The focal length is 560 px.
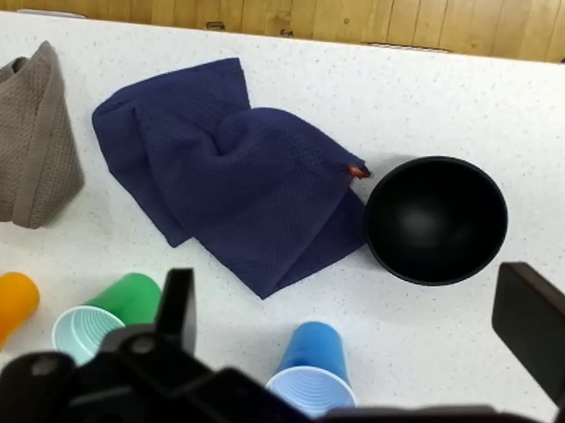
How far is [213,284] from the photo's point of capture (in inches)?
25.04

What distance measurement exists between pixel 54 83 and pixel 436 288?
0.451 metres

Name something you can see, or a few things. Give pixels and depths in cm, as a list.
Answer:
- blue cup (316, 350): 56.5 cm
- green cup (128, 301): 59.4 cm
- orange cup (2, 308): 59.3 cm

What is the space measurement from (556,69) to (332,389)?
1.148ft

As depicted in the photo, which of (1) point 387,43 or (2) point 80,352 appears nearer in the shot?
(2) point 80,352

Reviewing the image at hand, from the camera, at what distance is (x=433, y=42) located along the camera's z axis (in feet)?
4.256

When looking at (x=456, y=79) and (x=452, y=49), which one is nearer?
(x=456, y=79)

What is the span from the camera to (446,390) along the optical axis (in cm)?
63.6

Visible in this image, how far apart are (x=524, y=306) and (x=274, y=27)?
49.87 inches

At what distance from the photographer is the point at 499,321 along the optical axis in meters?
0.164

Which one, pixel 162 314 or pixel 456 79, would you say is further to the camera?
pixel 456 79

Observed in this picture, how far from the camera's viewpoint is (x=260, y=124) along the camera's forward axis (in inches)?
21.41

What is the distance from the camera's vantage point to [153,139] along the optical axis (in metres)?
0.547

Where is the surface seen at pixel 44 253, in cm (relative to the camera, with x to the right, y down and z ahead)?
(-28.6, 5.1, 65.2)

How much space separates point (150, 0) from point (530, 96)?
1.063 metres

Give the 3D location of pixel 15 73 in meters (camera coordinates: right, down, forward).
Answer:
(-0.277, -0.143, 0.568)

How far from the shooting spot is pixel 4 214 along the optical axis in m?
0.589

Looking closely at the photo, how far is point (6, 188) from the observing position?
0.577 meters
